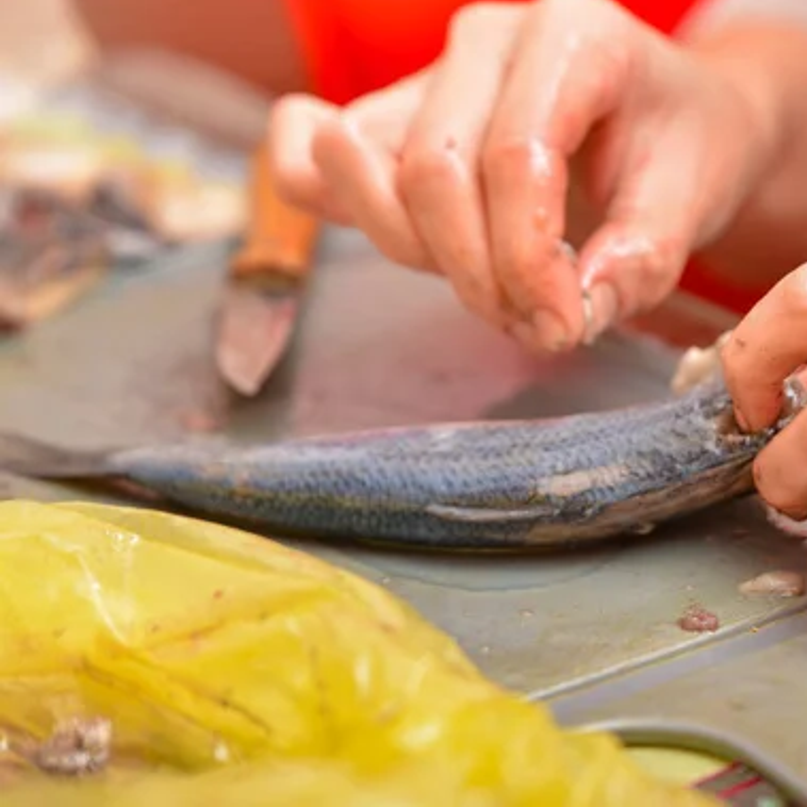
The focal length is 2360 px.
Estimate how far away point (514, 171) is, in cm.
57.8
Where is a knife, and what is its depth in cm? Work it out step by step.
Location: (265, 284)
Edge pixels: (245, 394), (265, 145)
Span in pixels = √((265 - 245)² + (394 - 145)²) = 250 px
Real span ≈ 7.5 cm
Depth = focal length × real span / span in pixels = 2360 × 7.5 / 250 = 70.8 cm
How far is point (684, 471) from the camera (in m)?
0.533
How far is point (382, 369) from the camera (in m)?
0.656
